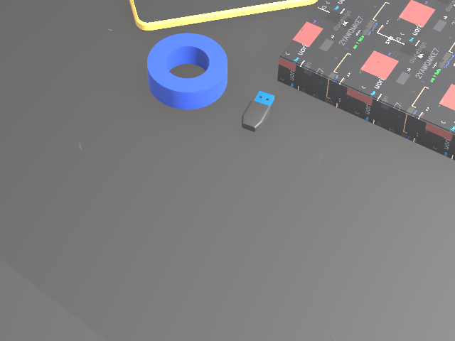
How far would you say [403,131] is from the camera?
2.974 feet

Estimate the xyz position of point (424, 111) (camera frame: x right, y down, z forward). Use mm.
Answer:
(137, -41, 892)

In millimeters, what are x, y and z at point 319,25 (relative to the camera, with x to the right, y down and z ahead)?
(68, -107, 943)

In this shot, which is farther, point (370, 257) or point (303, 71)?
point (303, 71)

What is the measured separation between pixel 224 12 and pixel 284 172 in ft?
0.509

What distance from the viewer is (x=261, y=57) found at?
3.139 ft

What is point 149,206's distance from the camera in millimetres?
869

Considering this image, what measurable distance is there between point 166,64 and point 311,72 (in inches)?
4.20

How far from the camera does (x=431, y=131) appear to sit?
89.1cm

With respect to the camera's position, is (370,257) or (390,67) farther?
(390,67)

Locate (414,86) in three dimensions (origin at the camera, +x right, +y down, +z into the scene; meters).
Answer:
(0.133, -0.060, 0.907)

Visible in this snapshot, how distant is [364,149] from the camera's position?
0.904 m

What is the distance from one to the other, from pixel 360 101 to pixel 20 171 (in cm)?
24.3

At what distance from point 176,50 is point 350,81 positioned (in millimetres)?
130

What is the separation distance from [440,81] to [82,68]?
0.261 metres

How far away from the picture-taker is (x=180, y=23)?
972 millimetres

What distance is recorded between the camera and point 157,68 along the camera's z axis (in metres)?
0.922

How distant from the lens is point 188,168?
89.0cm

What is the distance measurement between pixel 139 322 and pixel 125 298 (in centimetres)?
2.1

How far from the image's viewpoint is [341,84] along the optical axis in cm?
90.8
